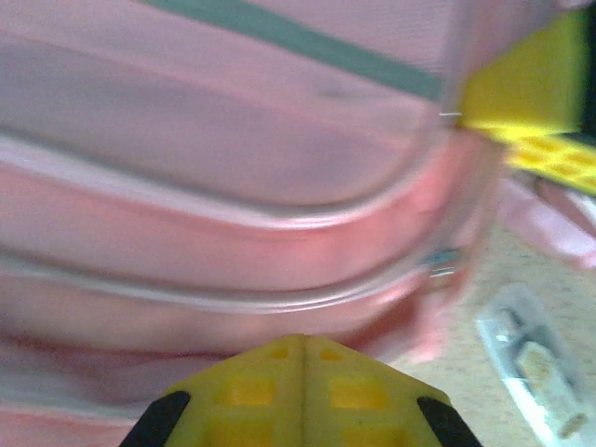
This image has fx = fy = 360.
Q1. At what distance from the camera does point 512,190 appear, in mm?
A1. approximately 224 mm

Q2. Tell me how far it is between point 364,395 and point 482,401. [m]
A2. approximately 0.22 m

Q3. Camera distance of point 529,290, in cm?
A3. approximately 24 cm

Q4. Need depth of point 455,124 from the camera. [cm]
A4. approximately 13 cm

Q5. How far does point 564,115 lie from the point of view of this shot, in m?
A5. approximately 0.10 m

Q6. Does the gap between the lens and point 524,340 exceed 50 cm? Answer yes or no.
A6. no

